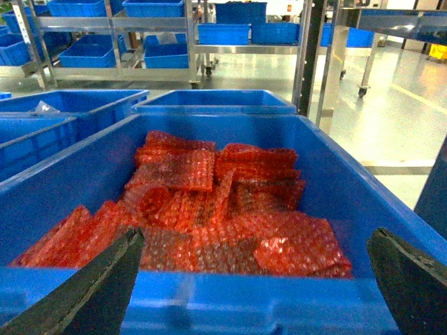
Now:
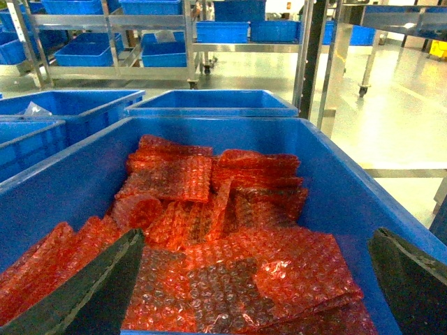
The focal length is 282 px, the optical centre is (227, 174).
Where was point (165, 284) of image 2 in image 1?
[174, 258]
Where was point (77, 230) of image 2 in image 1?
[94, 212]
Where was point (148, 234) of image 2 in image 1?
[157, 218]
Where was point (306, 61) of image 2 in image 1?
[305, 62]
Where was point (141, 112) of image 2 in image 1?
[147, 109]
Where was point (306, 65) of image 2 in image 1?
[305, 66]
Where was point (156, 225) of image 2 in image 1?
[165, 210]
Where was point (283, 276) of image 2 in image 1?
[280, 251]
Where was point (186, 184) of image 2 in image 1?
[191, 175]
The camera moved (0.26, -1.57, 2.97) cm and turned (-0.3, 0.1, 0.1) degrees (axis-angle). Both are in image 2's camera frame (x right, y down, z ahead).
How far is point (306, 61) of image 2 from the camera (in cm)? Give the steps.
Match in image 1: (305, 62)
Lens distortion: small
With the camera's turn undone = (305, 62) rotated by (0.3, -0.1, -0.1) degrees = (304, 60)
Shift in x = 304 - 306 = -2 px, too small to triangulate
Depth by eye ~ 75.0 cm
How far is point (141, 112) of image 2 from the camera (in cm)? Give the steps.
Match in image 1: (147, 109)
Lens distortion: small
With the camera's turn undone = (147, 109) rotated by (0.3, -0.1, -0.1) degrees = (146, 108)
Shift in x = 146 - 141 = 5 px, too small to triangulate
Depth by eye ~ 55.1 cm
